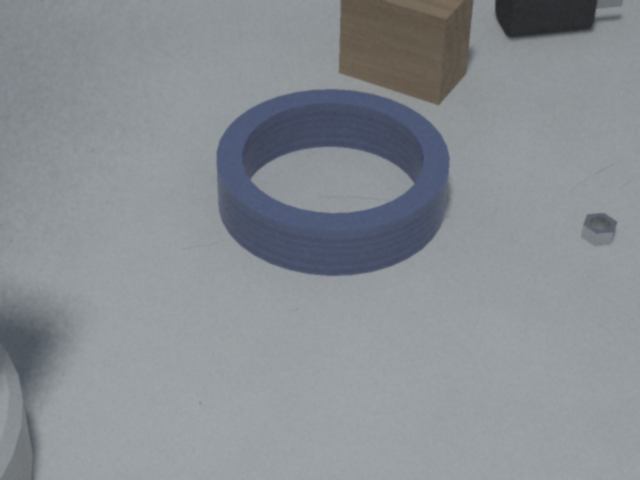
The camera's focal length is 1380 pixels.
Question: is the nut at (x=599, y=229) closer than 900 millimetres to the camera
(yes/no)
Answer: Yes

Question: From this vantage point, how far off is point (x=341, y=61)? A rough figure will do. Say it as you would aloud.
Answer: Six hundred sixty-one millimetres

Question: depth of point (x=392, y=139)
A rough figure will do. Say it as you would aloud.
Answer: Six hundred four millimetres

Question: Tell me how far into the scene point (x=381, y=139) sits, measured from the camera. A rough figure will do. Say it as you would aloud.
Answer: Six hundred nine millimetres

